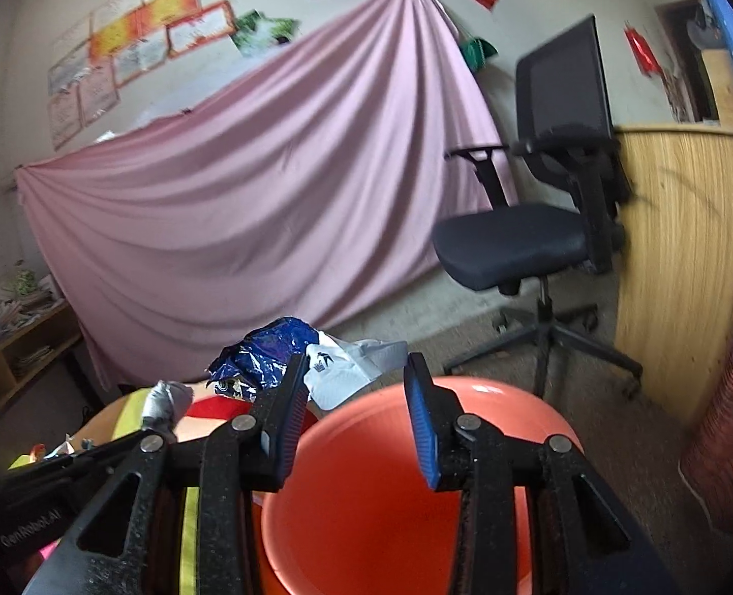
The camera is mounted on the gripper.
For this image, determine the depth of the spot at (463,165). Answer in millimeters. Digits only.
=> 1082
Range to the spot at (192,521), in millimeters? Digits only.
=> 184
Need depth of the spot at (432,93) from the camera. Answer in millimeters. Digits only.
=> 959
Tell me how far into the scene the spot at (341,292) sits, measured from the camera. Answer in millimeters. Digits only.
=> 1103
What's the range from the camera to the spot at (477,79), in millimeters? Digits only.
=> 1027
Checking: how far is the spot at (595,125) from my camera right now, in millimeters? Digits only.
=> 468
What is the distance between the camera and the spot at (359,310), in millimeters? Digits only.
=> 1165
